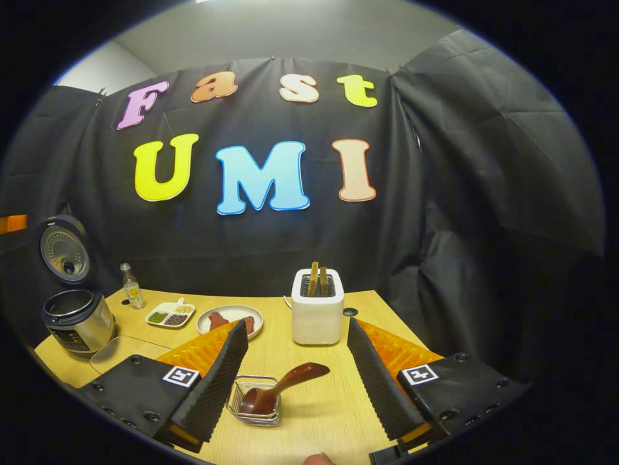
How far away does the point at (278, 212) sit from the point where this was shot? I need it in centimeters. 79 centimeters
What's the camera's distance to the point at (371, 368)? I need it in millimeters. 82 millimeters
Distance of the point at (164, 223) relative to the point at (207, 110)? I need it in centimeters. 61 centimeters
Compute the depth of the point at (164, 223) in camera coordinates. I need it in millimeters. 715 millimeters
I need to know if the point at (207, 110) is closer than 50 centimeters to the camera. No
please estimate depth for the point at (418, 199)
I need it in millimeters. 771 millimeters
